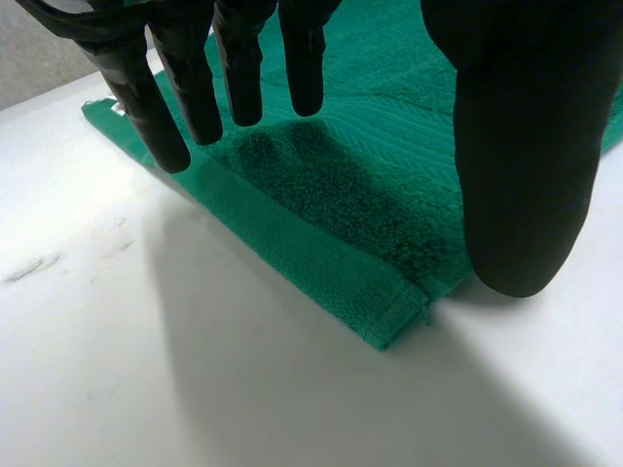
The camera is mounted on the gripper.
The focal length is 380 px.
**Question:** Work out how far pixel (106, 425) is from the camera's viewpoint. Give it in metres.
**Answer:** 0.106

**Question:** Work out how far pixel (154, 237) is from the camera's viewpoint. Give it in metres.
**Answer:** 0.163

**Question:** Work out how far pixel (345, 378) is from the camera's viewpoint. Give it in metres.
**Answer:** 0.101

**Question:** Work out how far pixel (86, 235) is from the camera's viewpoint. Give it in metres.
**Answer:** 0.179

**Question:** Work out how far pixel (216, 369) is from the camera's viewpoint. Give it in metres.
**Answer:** 0.111

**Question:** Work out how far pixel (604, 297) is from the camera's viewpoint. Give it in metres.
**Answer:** 0.104

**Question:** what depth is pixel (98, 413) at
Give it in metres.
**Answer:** 0.109

